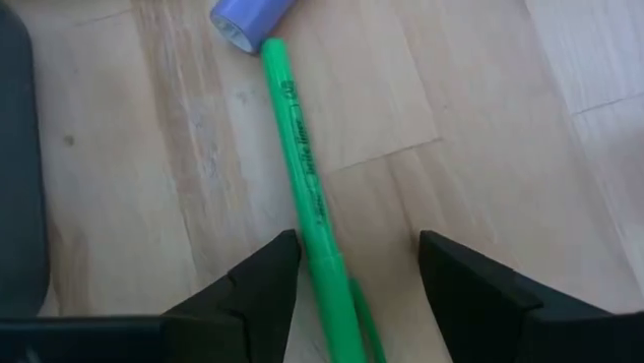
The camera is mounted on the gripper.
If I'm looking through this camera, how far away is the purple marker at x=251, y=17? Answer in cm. Close to 9.0 cm.
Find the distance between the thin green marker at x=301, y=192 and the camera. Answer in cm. The depth is 8.6 cm.
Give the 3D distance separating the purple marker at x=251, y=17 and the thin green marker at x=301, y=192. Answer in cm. Roughly 5.0 cm in a straight line.
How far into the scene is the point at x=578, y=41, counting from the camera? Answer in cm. Depth: 9.4 cm.
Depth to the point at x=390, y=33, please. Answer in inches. It's about 3.7 in away.
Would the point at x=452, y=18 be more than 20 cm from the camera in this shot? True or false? False
